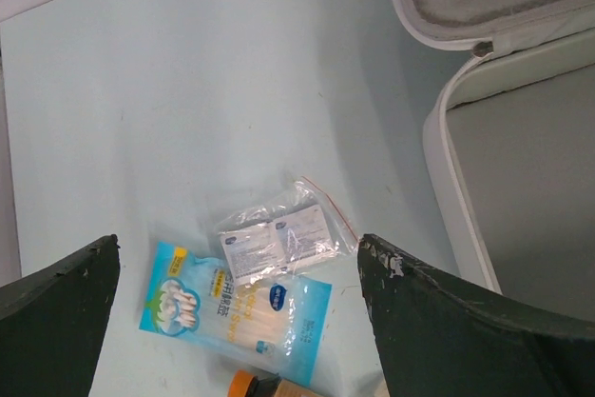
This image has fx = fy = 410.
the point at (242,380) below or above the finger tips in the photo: below
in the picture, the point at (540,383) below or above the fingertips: below
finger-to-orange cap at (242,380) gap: 26 centimeters
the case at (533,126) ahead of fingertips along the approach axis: 18 centimeters
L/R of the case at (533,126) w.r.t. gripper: right
